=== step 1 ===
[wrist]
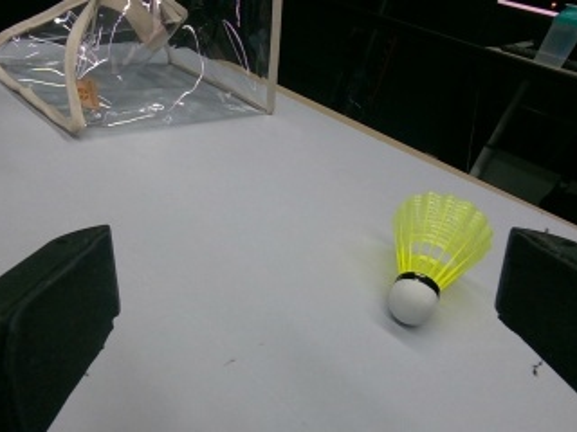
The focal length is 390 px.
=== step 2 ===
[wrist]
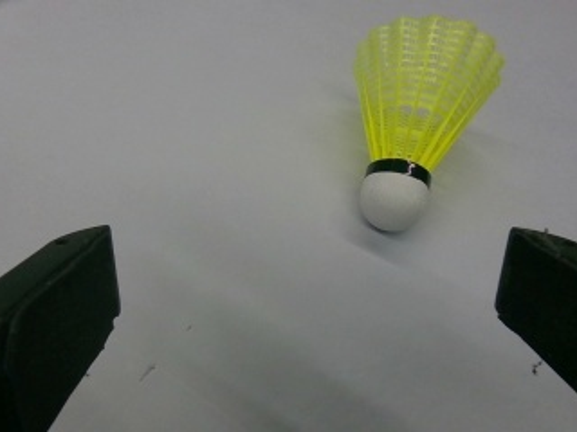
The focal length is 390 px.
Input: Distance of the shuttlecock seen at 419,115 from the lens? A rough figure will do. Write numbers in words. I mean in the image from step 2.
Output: Six inches.
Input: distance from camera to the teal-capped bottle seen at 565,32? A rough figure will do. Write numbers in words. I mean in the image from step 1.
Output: Forty inches.
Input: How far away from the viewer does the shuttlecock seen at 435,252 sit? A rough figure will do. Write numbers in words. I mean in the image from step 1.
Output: Nine inches.
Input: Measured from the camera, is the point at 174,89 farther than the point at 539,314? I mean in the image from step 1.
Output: Yes.
